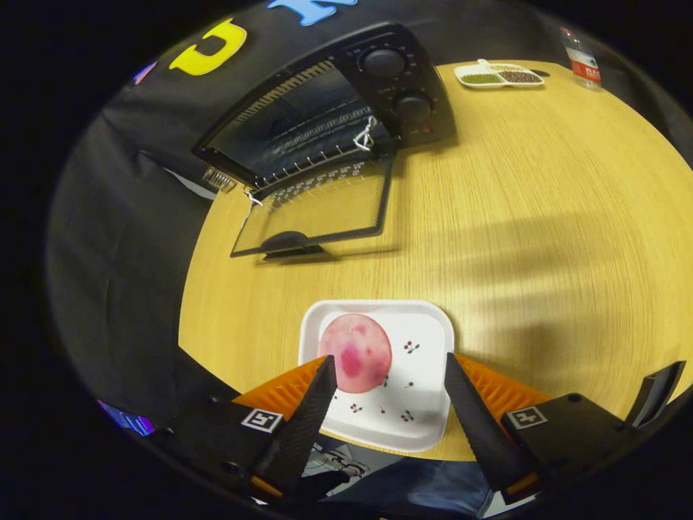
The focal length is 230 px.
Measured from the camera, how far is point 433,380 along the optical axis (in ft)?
0.500

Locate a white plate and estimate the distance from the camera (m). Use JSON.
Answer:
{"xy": [423, 325], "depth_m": 0.175}

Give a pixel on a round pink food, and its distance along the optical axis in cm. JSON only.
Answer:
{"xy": [355, 352], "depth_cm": 19.5}

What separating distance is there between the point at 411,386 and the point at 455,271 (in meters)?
0.120

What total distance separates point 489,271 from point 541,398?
127mm

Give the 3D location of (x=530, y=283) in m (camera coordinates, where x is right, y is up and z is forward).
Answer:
(0.140, -0.021, 0.137)

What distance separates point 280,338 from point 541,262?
0.296 metres

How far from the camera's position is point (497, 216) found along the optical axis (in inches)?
6.77

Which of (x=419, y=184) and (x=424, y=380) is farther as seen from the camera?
(x=419, y=184)

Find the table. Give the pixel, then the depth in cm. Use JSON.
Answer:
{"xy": [560, 217], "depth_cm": 13.3}

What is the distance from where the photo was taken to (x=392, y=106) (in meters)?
0.182

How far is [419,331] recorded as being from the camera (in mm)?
175

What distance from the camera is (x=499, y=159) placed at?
0.187 metres

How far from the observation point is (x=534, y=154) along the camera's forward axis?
161 millimetres

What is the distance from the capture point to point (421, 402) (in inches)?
5.87

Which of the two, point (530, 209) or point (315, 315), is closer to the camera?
point (530, 209)

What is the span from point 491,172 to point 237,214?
51.8 cm

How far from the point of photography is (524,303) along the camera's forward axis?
0.135m

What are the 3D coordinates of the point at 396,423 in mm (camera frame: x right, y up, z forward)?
(34, -166, 152)

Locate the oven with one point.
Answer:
[329,108]

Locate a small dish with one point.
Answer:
(499, 74)

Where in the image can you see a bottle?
[582, 59]
